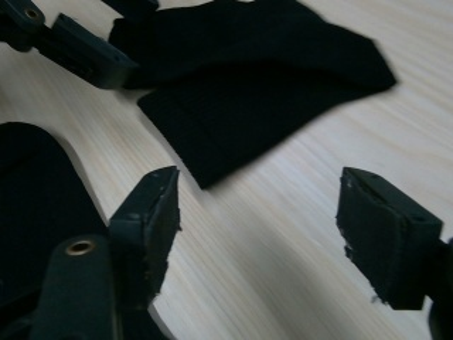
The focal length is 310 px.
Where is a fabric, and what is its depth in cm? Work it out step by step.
Location: (249, 65)
Edge pixels: (145, 112), (319, 17)
Size in the image = √((319 - 145)² + (112 - 17)²) = 198 px
Physical size ≈ 12.6 cm
Distance = focal length × physical size / size in the image = 310 × 12.6 / 198 = 19.7 cm
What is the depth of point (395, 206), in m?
0.07
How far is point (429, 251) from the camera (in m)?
0.07
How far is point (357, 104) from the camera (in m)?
0.17
